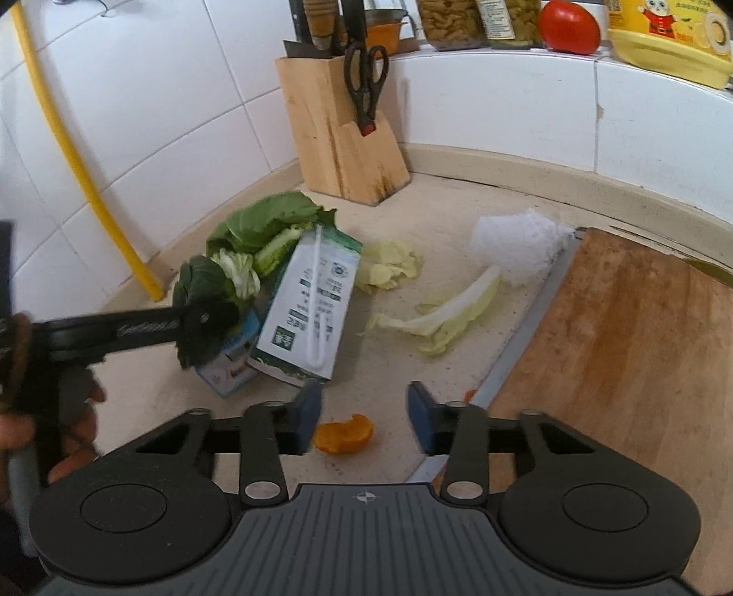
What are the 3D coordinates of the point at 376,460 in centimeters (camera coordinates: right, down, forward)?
(0.7, 9.2, 19.8)

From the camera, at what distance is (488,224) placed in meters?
0.281

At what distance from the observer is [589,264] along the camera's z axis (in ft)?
0.741

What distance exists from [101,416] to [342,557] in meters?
0.387

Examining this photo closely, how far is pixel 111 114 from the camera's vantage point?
300 mm

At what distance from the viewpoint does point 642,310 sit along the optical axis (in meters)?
0.183

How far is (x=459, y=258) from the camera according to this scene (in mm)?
308

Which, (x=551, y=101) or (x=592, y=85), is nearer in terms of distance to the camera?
(x=592, y=85)

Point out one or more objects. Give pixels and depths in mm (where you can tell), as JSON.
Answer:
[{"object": "small blue-and-white box", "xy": [228, 366], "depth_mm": 245}, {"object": "red tomato", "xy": [568, 20]}, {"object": "carton", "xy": [311, 312], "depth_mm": 234}, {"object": "stalk", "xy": [444, 316], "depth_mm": 254}]

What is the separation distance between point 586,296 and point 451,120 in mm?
292

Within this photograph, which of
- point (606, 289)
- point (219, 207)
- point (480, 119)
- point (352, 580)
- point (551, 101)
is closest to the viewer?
point (352, 580)

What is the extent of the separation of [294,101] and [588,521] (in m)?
0.472

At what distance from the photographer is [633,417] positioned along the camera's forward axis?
0.466 feet

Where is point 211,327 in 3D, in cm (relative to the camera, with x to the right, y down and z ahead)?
(-10.3, 1.0, 21.2)

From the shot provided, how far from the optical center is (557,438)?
0.075m

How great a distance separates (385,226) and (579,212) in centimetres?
22.2

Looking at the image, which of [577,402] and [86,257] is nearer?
[577,402]

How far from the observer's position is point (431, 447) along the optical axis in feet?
0.303
